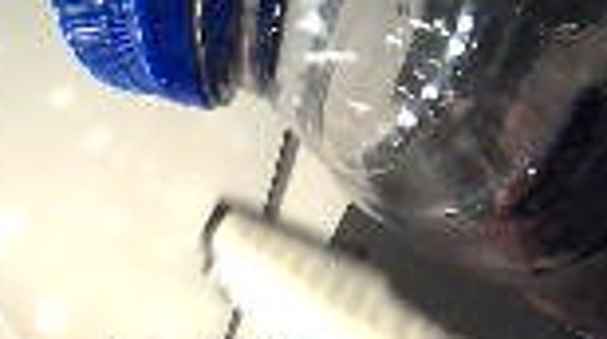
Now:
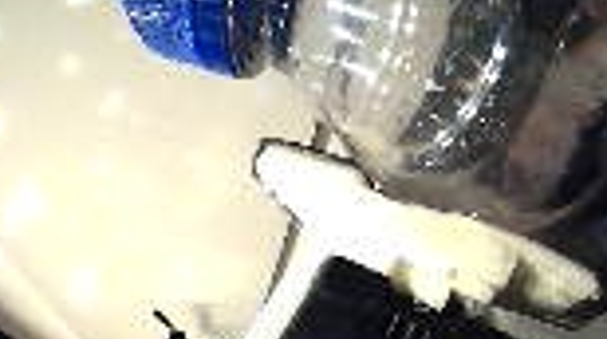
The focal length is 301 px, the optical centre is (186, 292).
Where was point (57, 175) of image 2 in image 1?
[35, 213]
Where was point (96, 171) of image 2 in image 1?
[72, 214]
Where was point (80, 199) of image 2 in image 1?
[55, 237]
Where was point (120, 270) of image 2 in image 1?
[87, 306]
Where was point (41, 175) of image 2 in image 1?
[20, 211]
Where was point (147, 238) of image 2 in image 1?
[115, 279]
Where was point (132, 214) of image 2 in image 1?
[102, 256]
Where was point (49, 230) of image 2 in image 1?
[23, 262]
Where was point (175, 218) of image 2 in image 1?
[141, 264]
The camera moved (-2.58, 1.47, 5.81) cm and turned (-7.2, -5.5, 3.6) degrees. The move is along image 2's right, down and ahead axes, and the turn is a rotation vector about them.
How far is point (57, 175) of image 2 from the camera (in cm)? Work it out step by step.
In image 1: (35, 213)
Lens distortion: too large to triangulate
Depth by eye ~ 80.4 cm
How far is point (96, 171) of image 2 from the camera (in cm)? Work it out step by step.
In image 1: (72, 214)
Lens distortion: too large to triangulate
Depth by eye ~ 74.7 cm
